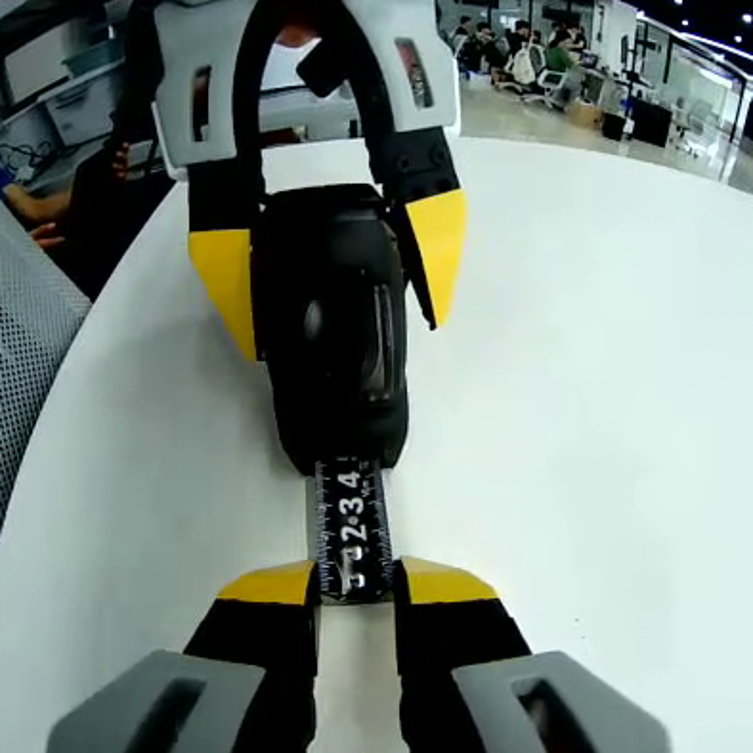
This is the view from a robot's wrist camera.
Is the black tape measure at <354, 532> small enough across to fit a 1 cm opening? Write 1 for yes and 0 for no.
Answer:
0
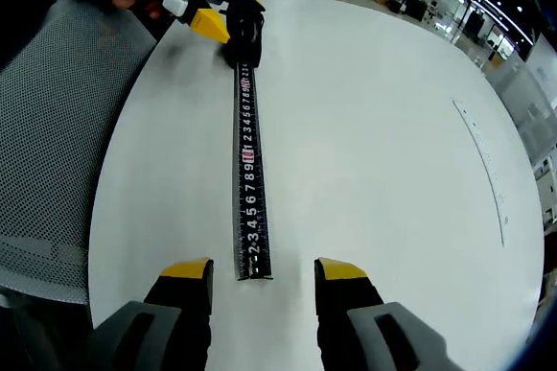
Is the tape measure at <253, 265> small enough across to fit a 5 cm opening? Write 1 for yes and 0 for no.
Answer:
1
